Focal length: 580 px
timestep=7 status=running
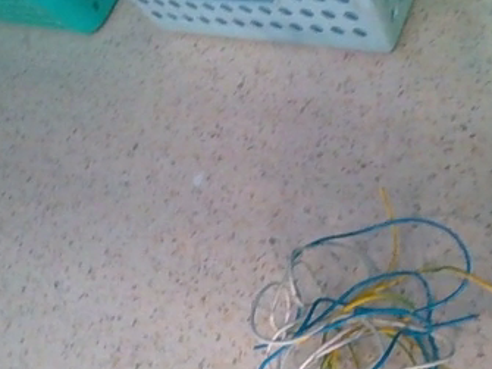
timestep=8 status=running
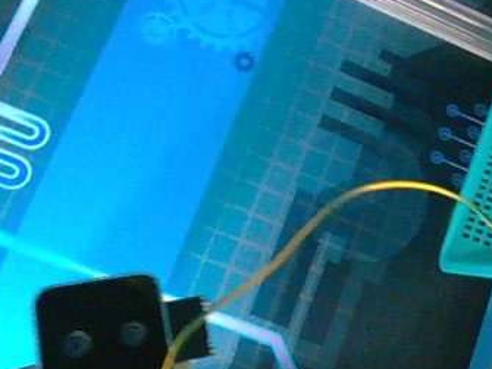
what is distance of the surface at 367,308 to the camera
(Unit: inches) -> approx. 29 inches
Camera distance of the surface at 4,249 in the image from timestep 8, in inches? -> approx. 29 inches
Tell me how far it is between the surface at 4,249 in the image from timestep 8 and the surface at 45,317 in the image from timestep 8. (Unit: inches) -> approx. 23 inches
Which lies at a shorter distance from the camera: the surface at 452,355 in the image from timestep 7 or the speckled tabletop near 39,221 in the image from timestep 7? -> the surface at 452,355 in the image from timestep 7
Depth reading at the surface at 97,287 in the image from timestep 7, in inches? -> approx. 15 inches
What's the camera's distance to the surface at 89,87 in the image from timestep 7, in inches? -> approx. 18 inches
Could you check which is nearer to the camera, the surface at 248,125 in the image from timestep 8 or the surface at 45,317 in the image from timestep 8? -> the surface at 45,317 in the image from timestep 8
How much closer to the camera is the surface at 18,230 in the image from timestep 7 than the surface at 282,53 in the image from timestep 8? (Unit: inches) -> 14 inches
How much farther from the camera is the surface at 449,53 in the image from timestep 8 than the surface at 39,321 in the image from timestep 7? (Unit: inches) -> 16 inches
